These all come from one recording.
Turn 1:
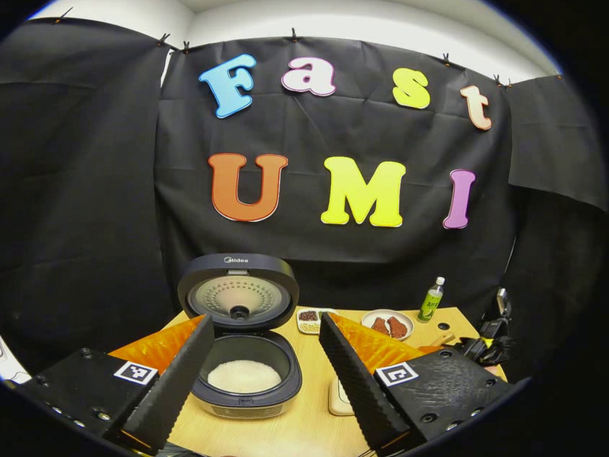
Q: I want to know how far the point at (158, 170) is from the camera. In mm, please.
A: approx. 784 millimetres
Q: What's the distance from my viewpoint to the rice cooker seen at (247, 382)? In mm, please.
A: approx. 376 millimetres
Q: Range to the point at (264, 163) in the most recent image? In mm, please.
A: approx. 818 millimetres
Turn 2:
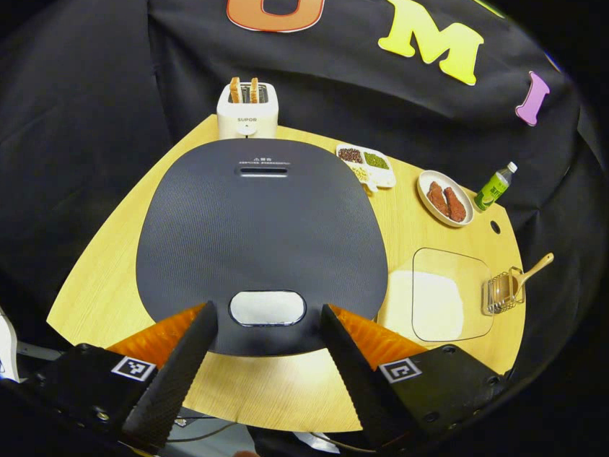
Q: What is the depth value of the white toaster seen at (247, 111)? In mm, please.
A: approx. 328 millimetres
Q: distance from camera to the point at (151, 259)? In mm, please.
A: approx. 145 millimetres
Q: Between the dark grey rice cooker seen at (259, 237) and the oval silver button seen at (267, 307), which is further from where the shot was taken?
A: the dark grey rice cooker
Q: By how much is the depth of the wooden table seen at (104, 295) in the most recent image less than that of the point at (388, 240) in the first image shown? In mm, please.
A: 638 millimetres
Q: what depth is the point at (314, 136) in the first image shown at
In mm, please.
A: approx. 799 millimetres
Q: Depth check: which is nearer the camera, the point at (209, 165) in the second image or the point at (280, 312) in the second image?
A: the point at (280, 312) in the second image
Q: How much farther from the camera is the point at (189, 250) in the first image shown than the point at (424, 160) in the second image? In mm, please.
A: 178 millimetres
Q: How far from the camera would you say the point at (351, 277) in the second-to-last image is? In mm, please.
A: approx. 902 millimetres
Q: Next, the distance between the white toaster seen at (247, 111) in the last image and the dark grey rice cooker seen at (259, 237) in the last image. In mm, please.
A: approx. 280 millimetres
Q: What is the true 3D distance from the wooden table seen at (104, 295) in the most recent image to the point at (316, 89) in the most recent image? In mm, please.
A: approx. 721 millimetres
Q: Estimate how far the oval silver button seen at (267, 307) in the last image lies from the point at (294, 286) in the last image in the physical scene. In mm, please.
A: approx. 27 millimetres
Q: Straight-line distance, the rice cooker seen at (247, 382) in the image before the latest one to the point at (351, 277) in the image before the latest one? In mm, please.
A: approx. 624 millimetres
